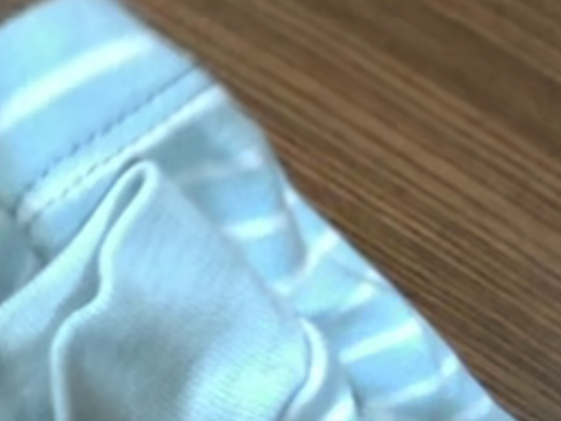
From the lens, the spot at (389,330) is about 118 mm away.
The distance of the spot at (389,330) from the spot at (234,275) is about 38 mm.
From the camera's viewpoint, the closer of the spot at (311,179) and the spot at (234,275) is the spot at (234,275).
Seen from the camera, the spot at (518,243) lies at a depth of 151 mm.
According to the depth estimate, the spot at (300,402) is 94 mm from the camera.
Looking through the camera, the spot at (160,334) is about 82 mm away.
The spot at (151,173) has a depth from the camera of 84 mm.
